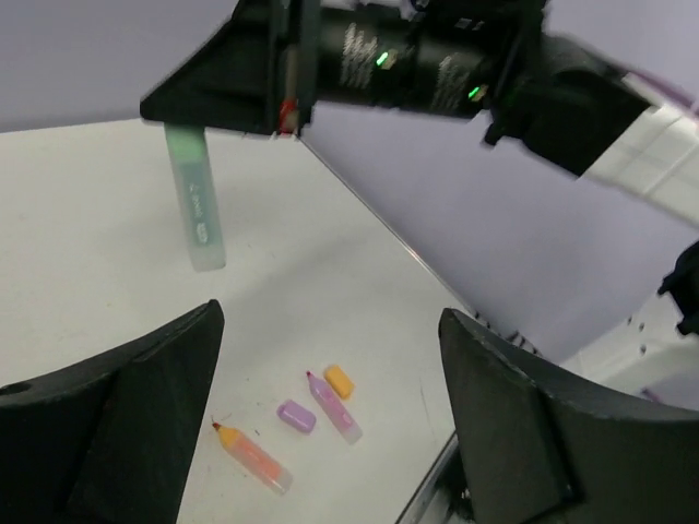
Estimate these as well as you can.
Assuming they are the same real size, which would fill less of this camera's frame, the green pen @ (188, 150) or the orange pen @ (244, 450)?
the orange pen
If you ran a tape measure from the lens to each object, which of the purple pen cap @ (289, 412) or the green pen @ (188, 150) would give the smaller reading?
the green pen
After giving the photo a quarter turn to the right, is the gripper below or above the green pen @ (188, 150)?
below
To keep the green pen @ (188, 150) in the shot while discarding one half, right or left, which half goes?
right
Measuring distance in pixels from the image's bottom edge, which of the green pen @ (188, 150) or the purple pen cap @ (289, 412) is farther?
the green pen
